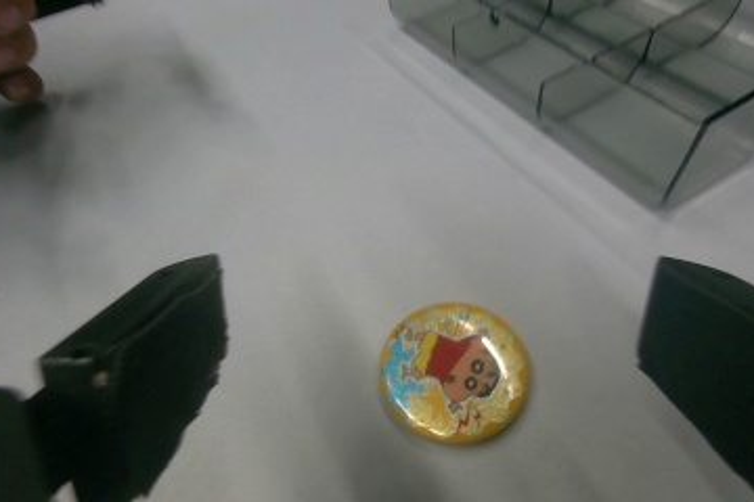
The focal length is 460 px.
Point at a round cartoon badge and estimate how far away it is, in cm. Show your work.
Location: (455, 377)
Edge pixels: (382, 373), (530, 373)
Apparent span = 530 - 382 = 148 px
Real span: about 4.4 cm
Depth = focal length * real span / apparent span = 460 * 4.4 / 148 = 13.7 cm
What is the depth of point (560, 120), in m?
0.191
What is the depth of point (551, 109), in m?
0.194
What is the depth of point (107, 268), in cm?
18.2
